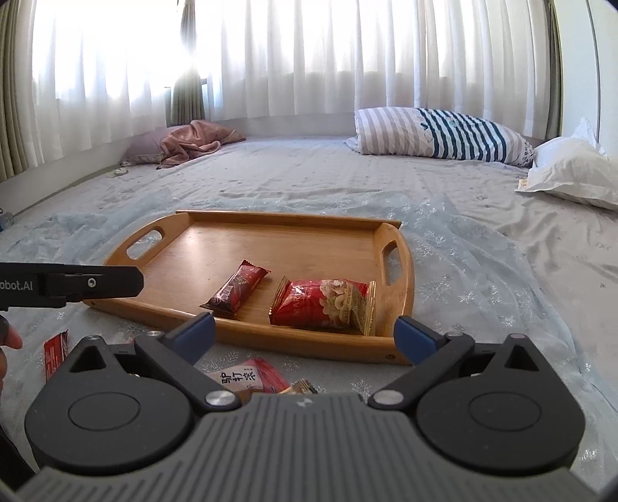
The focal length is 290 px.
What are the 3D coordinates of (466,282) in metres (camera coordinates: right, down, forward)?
(0.183, 0.041, 0.293)

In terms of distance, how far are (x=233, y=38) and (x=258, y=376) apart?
191.2 centimetres

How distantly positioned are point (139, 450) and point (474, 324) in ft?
0.928

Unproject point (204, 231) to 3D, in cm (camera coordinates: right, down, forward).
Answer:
(-16.2, -2.5, 43.9)

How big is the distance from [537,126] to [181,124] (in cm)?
219.5

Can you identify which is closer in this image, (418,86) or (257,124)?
(418,86)

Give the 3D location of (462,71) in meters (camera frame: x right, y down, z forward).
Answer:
(0.890, -1.001, 1.246)

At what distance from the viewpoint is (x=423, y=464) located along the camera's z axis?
0.035 metres

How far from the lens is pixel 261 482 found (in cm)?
3.4

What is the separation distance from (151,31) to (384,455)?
1.909 m

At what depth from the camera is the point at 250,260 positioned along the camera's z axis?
0.356 meters

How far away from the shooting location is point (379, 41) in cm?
128.7

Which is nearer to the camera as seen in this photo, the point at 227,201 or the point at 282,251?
the point at 282,251

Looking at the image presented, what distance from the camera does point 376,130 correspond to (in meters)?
1.097

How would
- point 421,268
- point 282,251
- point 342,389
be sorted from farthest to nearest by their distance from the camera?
point 282,251 > point 421,268 > point 342,389

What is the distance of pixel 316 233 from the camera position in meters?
0.419

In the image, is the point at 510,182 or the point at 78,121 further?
the point at 78,121

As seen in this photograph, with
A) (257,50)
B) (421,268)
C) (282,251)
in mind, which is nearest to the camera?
(421,268)

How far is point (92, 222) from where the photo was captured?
1.568 feet

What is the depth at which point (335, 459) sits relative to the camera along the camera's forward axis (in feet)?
0.129

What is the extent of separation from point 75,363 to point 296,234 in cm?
36.4

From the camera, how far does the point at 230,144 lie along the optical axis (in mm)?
1543

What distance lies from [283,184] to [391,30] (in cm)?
129.7
